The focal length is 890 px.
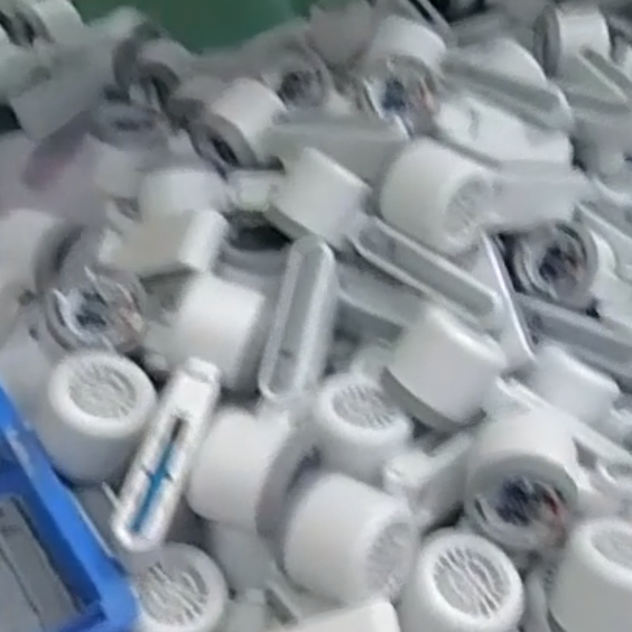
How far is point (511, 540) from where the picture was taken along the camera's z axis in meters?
0.467

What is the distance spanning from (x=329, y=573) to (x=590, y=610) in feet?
0.429

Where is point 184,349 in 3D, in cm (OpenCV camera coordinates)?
(-7.2, 1.9, 50.8)

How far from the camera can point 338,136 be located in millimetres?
580

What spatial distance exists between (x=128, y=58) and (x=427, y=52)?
31.4 cm

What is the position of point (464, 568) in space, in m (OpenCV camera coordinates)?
(0.076, 0.128, 0.448)

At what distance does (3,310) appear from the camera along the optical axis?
0.650 meters

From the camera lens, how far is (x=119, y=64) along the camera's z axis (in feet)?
2.791

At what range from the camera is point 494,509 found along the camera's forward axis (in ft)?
1.515

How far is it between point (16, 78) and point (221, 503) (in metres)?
0.564

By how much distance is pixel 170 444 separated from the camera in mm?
464

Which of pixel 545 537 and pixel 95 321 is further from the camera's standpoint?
pixel 95 321

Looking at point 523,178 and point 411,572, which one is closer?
point 411,572

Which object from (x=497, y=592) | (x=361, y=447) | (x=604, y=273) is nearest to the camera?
(x=497, y=592)

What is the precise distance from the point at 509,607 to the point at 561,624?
1.20 inches

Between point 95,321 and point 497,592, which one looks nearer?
point 497,592

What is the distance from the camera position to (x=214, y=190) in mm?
628

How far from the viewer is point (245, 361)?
1.658ft

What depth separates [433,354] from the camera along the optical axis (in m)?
0.495

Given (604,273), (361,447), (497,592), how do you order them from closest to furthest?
(497,592) < (361,447) < (604,273)

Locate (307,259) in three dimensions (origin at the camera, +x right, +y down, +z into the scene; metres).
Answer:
(-0.004, -0.033, 0.526)

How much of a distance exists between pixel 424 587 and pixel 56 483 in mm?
198

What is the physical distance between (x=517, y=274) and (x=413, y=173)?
0.124 m
